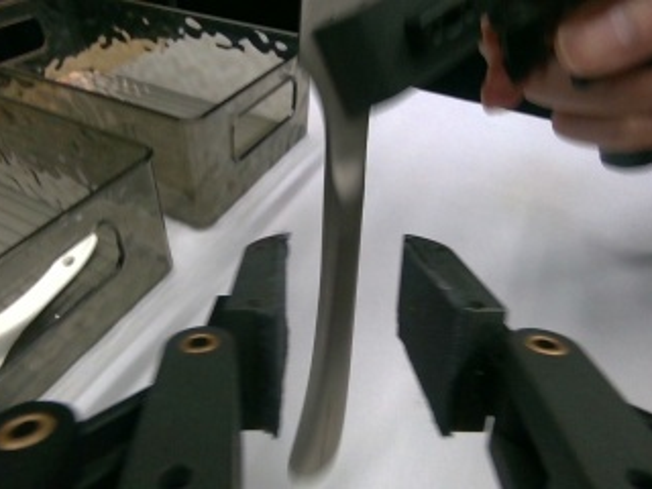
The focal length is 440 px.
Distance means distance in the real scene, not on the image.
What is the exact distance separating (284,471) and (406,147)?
0.268 meters

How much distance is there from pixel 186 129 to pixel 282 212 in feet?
0.295

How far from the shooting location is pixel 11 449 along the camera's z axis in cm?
5.0

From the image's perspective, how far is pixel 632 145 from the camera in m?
0.165

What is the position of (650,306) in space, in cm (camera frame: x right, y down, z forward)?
(18.7, 3.6, 26.3)

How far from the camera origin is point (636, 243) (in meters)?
0.303

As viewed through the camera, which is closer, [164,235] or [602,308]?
[164,235]

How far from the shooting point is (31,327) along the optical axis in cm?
16.9

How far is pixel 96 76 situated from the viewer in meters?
0.431

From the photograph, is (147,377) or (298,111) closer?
(147,377)

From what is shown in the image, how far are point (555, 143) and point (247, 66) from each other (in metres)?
0.272

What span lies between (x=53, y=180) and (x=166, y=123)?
0.294 ft

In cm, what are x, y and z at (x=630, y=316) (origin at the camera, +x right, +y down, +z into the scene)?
(17.2, 4.1, 25.6)

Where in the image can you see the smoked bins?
[182, 113]

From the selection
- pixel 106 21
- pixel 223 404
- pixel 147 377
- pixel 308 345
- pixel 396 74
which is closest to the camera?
pixel 223 404

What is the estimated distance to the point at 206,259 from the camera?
0.850 feet

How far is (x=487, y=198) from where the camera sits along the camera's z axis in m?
0.325

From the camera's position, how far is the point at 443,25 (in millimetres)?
108

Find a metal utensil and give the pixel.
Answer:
(333, 306)
